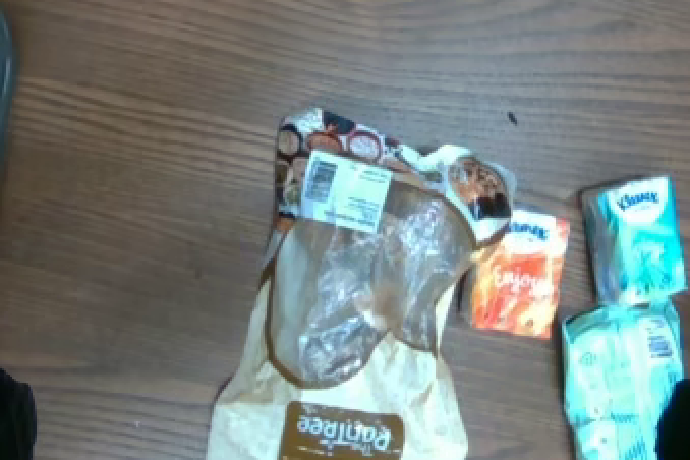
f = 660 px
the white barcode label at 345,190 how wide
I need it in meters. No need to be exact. 0.05 m
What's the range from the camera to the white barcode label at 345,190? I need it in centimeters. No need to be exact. 38 cm
